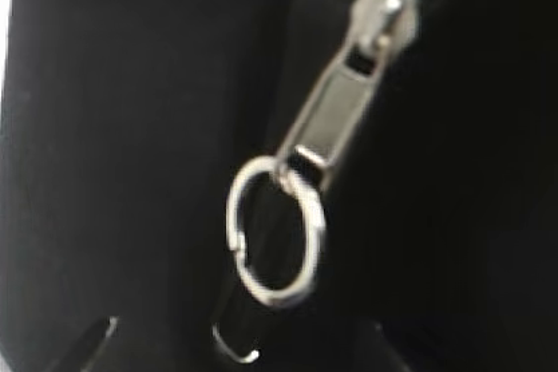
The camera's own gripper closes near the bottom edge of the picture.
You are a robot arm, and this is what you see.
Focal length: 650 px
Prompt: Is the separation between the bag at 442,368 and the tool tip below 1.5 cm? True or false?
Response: False

